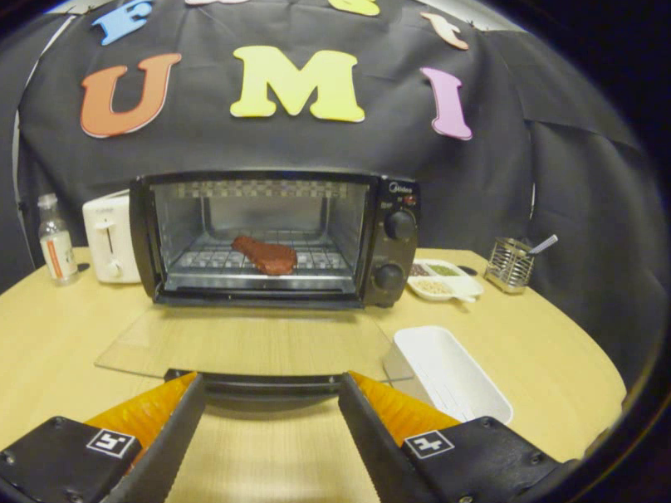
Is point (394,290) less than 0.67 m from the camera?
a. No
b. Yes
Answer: b
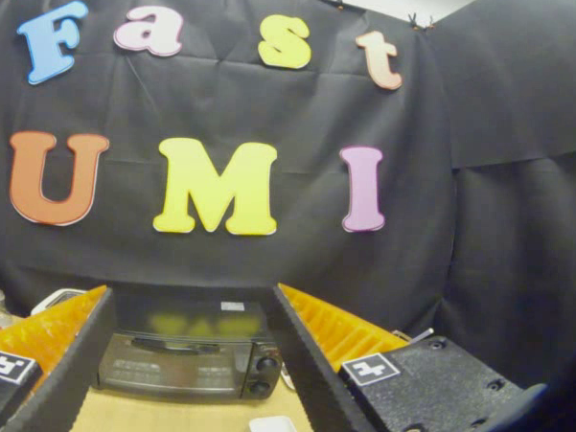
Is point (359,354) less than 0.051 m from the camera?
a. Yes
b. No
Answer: b
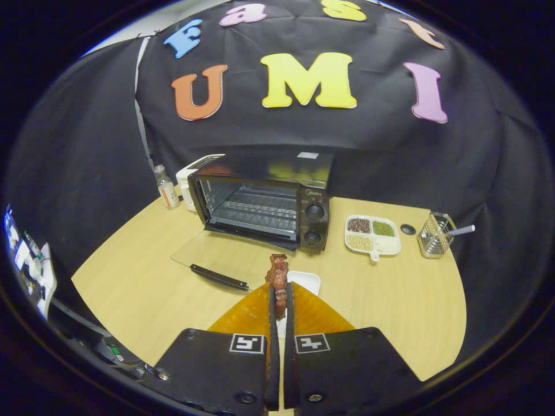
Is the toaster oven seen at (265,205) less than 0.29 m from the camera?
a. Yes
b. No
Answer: b
